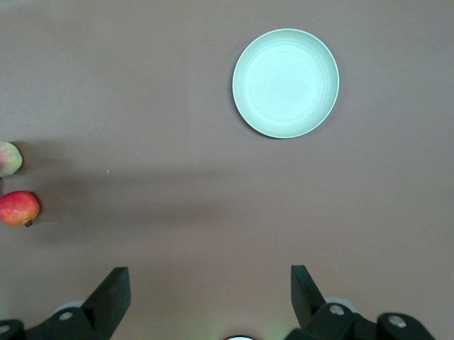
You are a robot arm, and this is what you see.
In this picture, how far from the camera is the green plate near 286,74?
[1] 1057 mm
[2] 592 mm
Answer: 2
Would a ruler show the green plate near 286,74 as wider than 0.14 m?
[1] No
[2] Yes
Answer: 2
